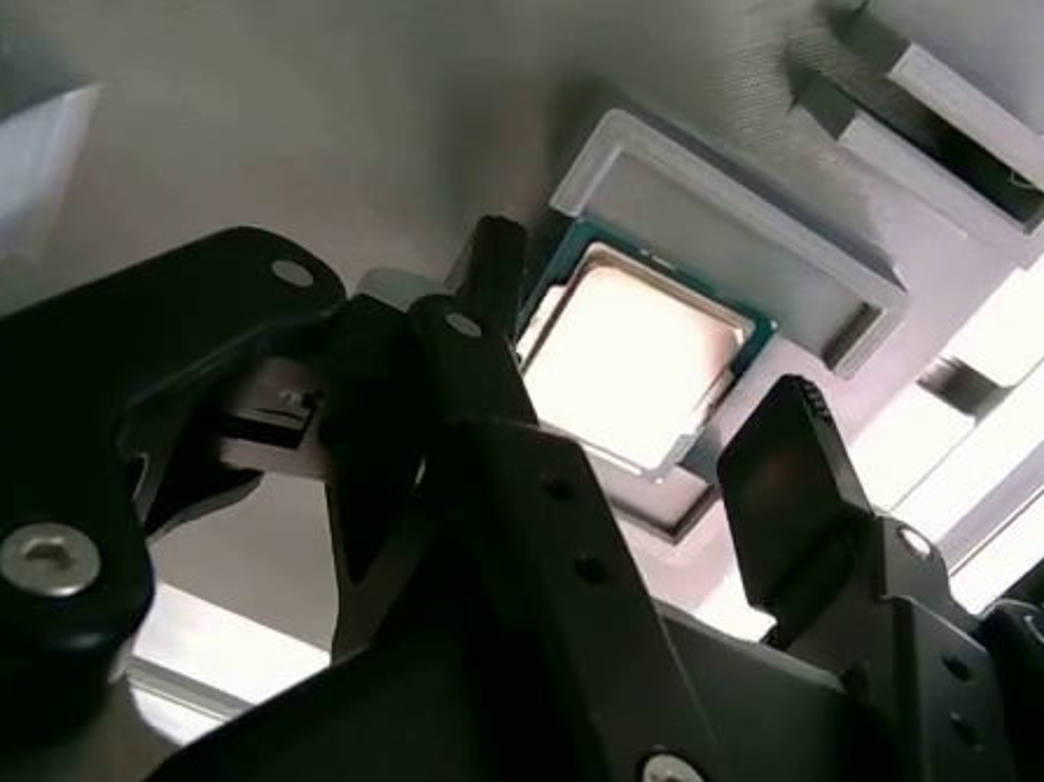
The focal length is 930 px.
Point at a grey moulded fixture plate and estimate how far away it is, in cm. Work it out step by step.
Pixel: (638, 176)
Endpoints: (581, 149), (891, 331)
Apparent size = √((891 − 581)² + (331 − 149)²) = 359 px
True size ≈ 5.7 cm
Depth = focal length × true size ÷ apparent size = 930 × 5.7 ÷ 359 = 14.8 cm
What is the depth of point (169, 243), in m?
0.154
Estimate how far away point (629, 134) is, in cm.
13.2
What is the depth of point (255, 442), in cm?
10.8
